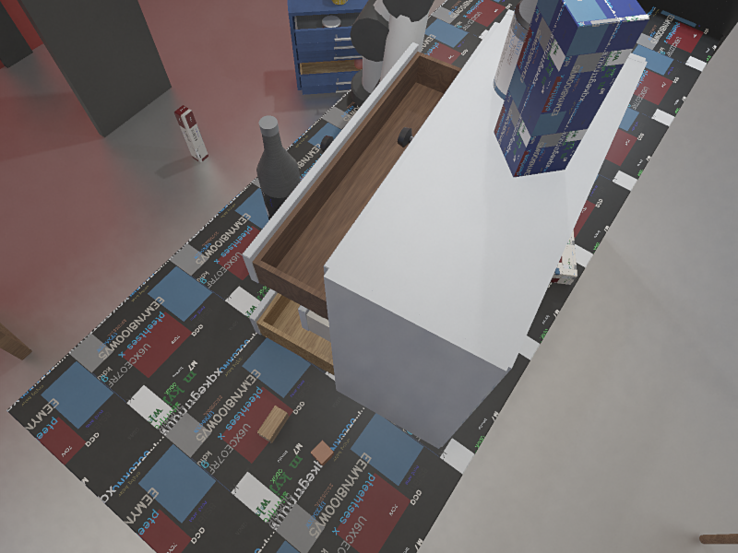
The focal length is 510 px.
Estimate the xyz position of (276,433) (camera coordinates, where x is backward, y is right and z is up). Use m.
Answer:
(-0.867, -0.159, -0.269)

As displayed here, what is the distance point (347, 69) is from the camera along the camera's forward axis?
2.55 m

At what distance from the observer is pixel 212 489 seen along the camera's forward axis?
0.83 meters

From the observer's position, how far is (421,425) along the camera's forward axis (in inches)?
31.94

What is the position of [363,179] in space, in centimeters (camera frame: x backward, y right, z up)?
(-80.8, -1.0, 15.5)

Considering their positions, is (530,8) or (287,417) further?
(287,417)

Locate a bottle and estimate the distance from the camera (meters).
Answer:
[275, 168], 0.882 meters

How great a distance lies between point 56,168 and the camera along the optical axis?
2.33 meters

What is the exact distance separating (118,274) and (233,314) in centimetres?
134.2

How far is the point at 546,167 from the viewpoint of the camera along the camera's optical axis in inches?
23.52

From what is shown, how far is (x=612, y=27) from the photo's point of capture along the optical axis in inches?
17.13

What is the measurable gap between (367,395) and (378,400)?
2.3 cm

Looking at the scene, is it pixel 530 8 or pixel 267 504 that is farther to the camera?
pixel 267 504

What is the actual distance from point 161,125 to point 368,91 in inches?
64.00

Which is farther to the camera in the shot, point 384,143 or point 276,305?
point 276,305

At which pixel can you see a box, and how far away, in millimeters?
[564, 79], 478 millimeters

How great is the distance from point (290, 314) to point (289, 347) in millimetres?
75

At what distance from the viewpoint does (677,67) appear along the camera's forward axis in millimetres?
1358

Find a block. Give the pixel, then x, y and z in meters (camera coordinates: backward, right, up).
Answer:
(273, 424), at (-0.857, -0.162, -0.251)

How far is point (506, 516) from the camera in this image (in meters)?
1.69
